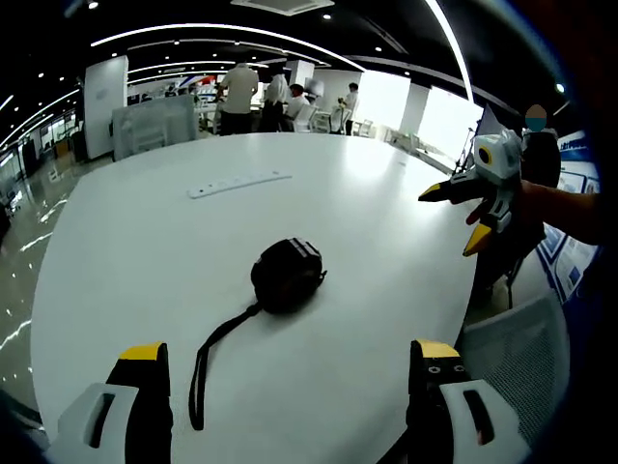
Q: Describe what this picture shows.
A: A wide-angle view from between two yellow-tipped gripper fingers shows a white table with a small black object with a strap on it, another gripper at the right, and people in a bright office behind.
Q: Tell me whether pixel (436, 117) is closer to the camera than the tape at (287, 274). (yes/no)
A: No
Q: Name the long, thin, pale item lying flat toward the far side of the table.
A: a white power strip or similar flat bar
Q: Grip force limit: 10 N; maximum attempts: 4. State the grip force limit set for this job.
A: 10 N
Q: does pixel (471, 263) exceed 190mm in distance from the camera
(yes/no)
A: Yes
Q: camera to pixel (245, 381) distance pls
A: 177mm, roughly.
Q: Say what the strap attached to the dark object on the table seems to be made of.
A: It seems to be made of black woven fabric or cord.
